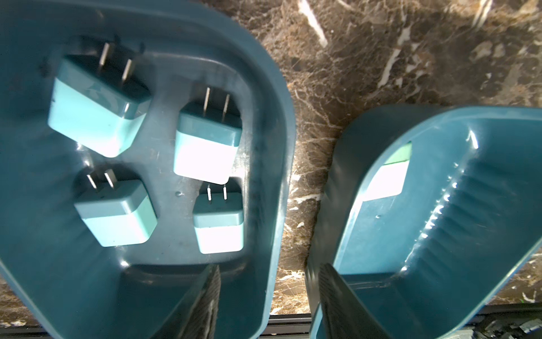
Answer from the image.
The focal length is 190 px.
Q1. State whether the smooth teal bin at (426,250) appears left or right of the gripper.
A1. right

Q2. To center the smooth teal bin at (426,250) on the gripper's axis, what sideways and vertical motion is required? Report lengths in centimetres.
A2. right 18.9 cm, then down 9.7 cm

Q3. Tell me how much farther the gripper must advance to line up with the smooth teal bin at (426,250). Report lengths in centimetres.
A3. approx. 9.6 cm

